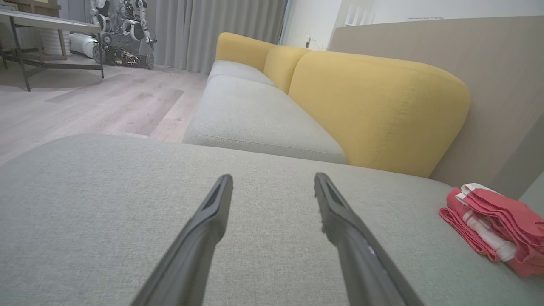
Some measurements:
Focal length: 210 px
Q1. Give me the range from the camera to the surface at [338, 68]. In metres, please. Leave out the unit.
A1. 0.985

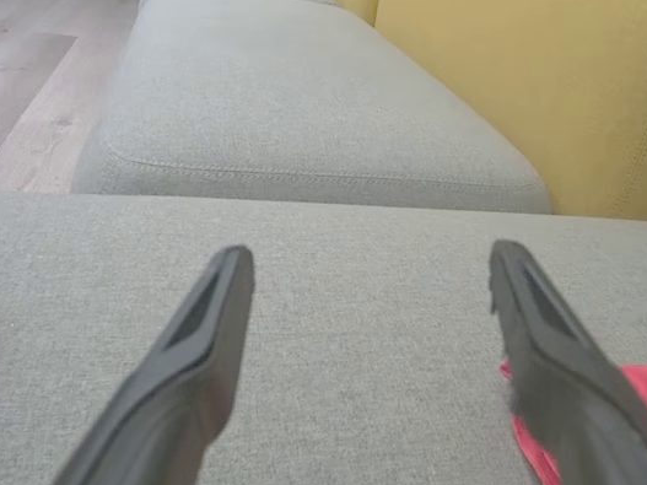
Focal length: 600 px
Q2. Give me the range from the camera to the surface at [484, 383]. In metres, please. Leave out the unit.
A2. 0.314

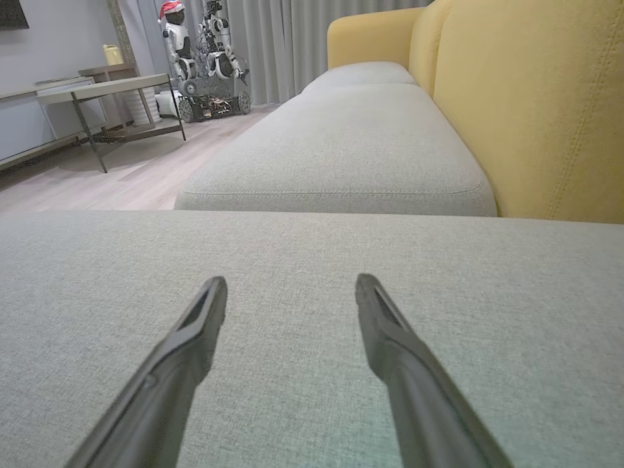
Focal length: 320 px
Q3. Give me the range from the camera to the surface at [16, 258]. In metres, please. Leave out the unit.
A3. 0.312

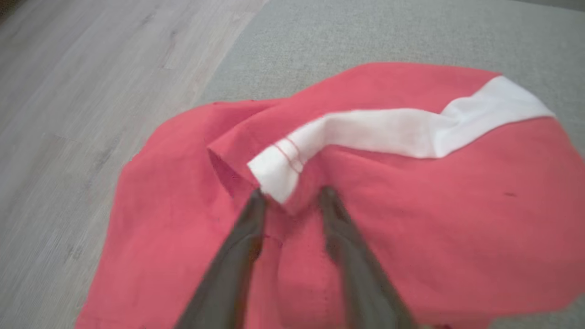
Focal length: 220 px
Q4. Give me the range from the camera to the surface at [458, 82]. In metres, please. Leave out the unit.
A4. 0.127

